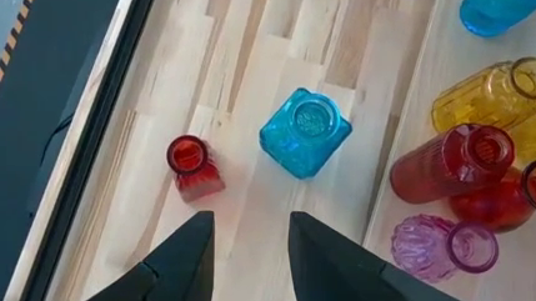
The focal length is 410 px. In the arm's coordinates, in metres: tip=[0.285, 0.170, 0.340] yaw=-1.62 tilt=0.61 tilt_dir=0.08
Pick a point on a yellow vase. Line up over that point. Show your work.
Yellow vase: at (499, 95)
Where the gripper would land: (259, 258)
Offset right in the image ≈ 0.202 m
Offset up in the image ≈ 0.128 m
Image right, in the arm's axes = (cos(yaw), sin(yaw)) = (cos(-1.62), sin(-1.62)) = (-0.049, -0.999)
Image up, in the arm's axes = (-sin(yaw), cos(yaw)) = (0.999, -0.049)
Move = offset right × image right + offset up × image up = 0.202 × (-0.049, -0.999) + 0.128 × (0.999, -0.049) = (0.118, -0.208) m
Goal = tip + move = (0.285, 0.170) + (0.118, -0.208) = (0.403, -0.038) m
Distance to move = √(0.118² + (-0.208)²) = 0.239 m
Lined up already (within 0.02 m)? 0.239 ≥ 0.02, so no
